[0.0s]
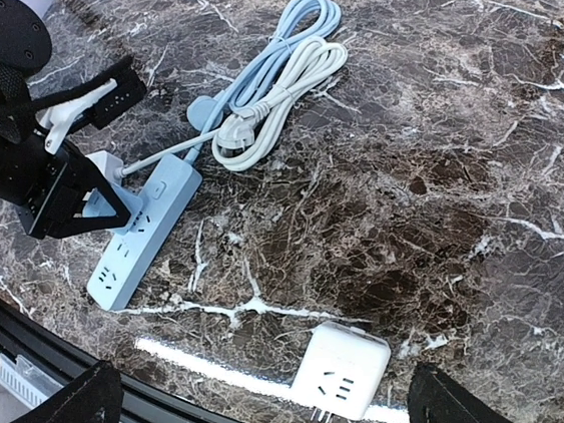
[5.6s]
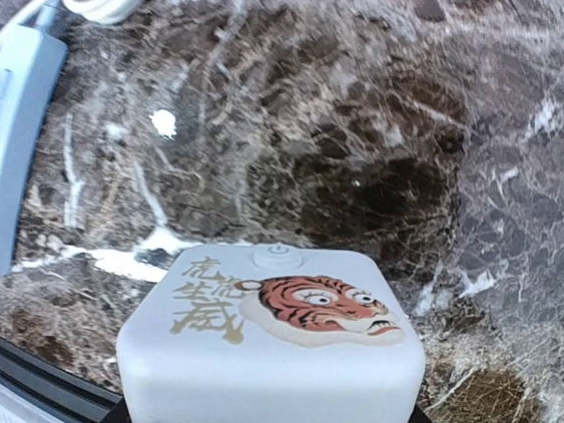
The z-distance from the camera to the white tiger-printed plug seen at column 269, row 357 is 2.0 inches.
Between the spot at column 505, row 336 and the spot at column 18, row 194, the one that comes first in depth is the spot at column 505, row 336.
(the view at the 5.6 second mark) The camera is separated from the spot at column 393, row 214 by 6.0 inches.
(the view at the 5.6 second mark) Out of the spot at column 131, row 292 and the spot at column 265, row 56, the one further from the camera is the spot at column 131, row 292.
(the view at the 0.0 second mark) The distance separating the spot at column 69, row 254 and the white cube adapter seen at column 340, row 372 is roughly 13.7 inches.
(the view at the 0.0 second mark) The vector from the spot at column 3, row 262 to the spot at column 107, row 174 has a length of 10.8 inches.
